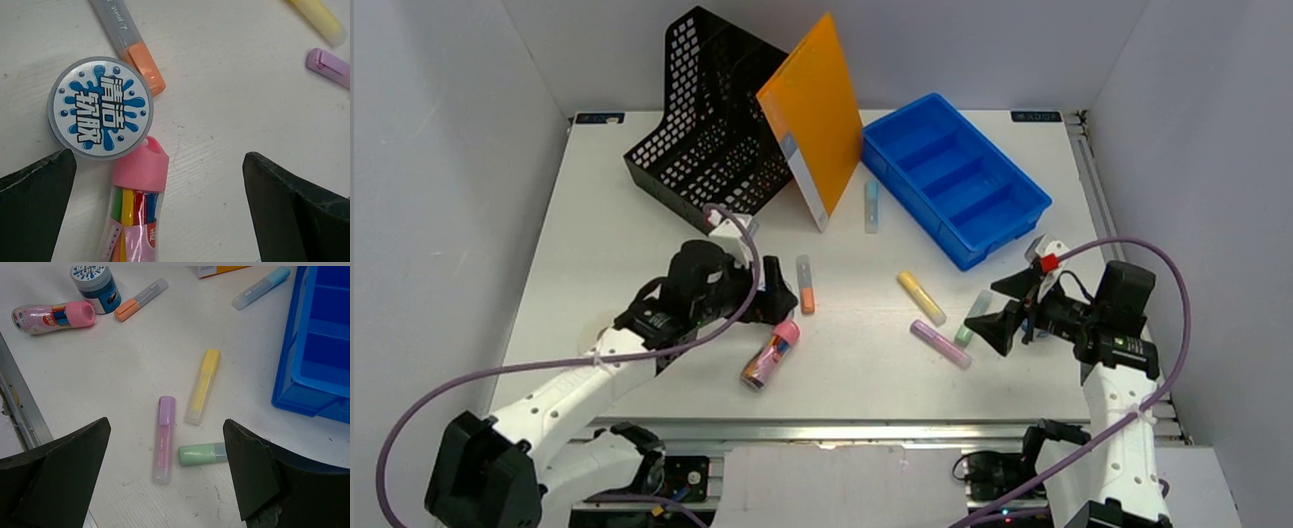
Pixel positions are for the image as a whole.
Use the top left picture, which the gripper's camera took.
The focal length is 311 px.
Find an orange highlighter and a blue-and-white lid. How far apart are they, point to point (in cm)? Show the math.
Orange highlighter: at (123, 25), depth ≈ 25.2 cm
Blue-and-white lid: at (101, 106), depth ≈ 18.9 cm
Gap in the image plane ≈ 7.0 cm
Depth gap = 25.2 - 18.9 = 6.3 cm
Total distance = sqrt(gap in the image plane^2 + depth gap^2) = sqrt(7.0^2 + 6.3^2) = 9.4 cm
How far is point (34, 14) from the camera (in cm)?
24.0
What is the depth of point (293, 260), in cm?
9.0
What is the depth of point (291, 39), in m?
0.335
